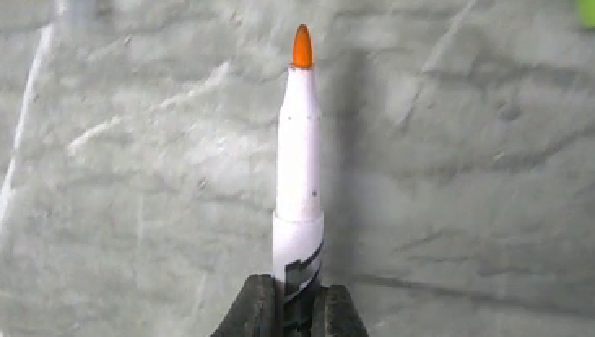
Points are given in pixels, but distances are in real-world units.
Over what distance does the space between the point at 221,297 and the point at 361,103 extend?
6.1 cm

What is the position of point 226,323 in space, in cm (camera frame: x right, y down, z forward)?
(-1.2, 2.7, 12.1)

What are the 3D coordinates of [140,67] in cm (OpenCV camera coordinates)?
(-3.3, -2.1, 15.3)

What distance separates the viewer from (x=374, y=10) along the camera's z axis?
0.443ft

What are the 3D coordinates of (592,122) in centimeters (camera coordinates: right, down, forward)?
(5.6, -0.9, 13.2)

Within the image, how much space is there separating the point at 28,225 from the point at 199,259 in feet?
0.148

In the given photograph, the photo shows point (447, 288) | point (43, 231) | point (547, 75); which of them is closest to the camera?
point (547, 75)

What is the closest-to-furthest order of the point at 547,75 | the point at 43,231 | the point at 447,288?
1. the point at 547,75
2. the point at 447,288
3. the point at 43,231

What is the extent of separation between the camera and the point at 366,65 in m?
0.140

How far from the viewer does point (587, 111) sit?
132 mm

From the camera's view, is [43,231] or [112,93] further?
[43,231]

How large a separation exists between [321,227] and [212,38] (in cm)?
4.4

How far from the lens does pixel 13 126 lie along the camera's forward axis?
0.168m

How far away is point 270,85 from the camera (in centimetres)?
14.7

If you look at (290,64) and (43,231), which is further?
(43,231)

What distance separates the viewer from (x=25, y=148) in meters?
0.169

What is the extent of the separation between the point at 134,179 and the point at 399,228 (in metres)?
0.062

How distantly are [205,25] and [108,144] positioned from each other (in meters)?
0.038

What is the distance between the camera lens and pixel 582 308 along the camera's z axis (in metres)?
0.147

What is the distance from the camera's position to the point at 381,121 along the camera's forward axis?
0.143m

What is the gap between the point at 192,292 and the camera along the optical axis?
0.173 meters

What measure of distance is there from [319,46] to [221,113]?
0.086ft

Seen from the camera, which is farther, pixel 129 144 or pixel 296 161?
pixel 129 144
